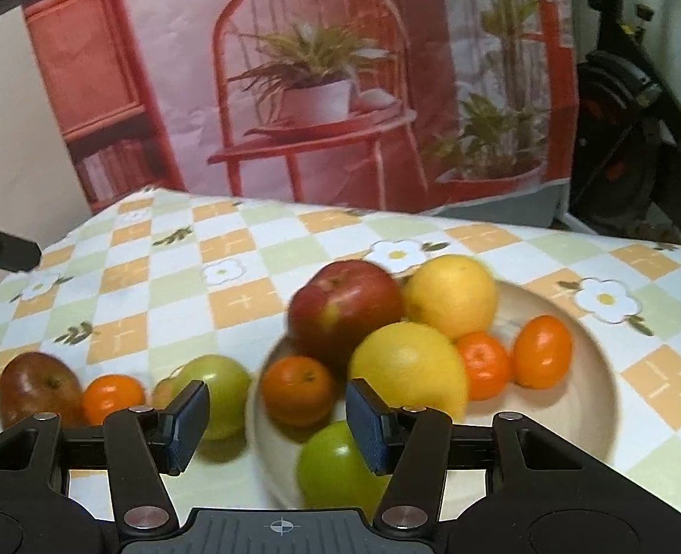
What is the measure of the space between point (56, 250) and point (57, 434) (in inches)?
21.09

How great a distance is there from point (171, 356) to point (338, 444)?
0.583 ft

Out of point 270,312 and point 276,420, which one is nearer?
point 276,420

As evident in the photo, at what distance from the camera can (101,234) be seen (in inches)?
20.03

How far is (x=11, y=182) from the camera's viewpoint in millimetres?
965

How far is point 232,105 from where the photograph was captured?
79.7 cm

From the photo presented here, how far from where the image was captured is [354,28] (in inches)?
30.93

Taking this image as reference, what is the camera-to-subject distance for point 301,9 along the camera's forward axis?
73.9 cm

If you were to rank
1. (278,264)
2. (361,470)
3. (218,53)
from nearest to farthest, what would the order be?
(361,470) < (278,264) < (218,53)

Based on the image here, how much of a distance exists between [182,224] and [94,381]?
0.948 ft

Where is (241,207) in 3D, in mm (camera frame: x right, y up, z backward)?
(-117, 83, -510)

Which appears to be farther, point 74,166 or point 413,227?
point 74,166

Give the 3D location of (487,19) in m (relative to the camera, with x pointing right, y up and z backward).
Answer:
(0.359, 0.585, -0.844)

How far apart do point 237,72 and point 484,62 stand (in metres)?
0.562

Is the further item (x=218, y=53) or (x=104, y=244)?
(x=218, y=53)

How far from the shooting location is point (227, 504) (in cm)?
19.3

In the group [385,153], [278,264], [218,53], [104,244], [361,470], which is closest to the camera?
[361,470]

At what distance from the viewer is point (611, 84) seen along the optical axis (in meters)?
0.921

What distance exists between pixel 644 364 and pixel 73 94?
92.6cm

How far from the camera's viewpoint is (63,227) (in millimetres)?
1085

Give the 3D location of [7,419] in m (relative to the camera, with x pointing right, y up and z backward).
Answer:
(-0.192, -0.084, -0.193)

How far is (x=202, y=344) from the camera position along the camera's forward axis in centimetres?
30.3

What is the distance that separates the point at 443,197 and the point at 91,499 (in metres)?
0.988
